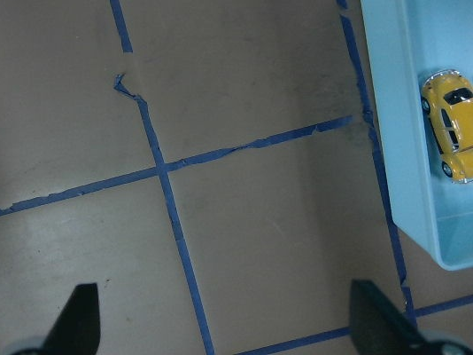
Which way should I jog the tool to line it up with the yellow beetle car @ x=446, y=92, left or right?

Right

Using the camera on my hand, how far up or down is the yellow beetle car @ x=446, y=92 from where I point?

8.5 centimeters up

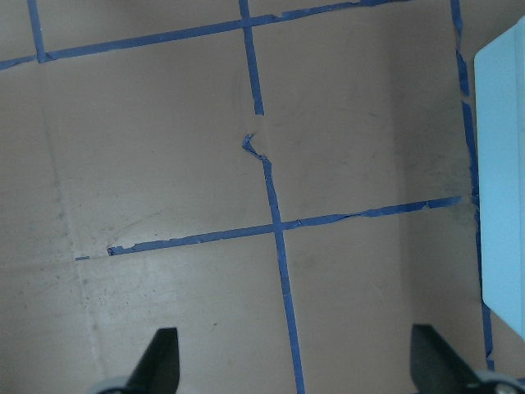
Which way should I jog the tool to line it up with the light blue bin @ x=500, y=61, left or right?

Right

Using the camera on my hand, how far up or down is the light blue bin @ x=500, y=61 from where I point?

17.5 centimeters up

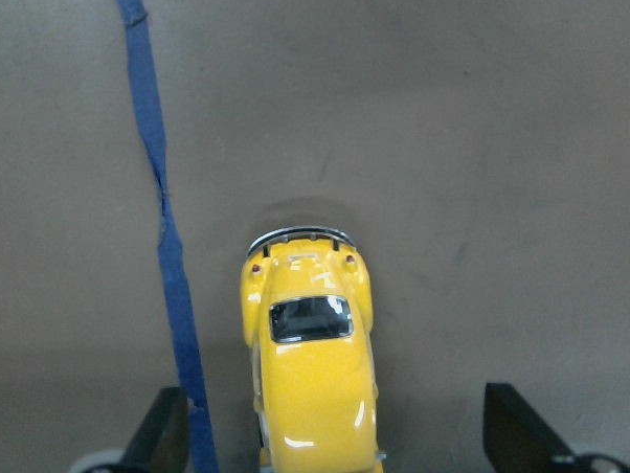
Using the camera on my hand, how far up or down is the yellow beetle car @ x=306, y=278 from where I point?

3.8 centimeters up

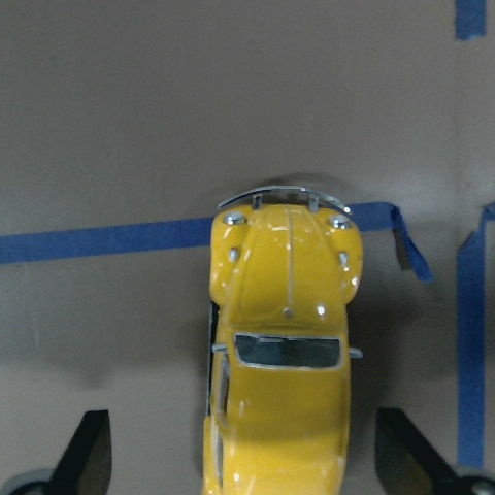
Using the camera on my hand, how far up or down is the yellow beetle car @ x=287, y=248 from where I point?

5.9 centimeters up

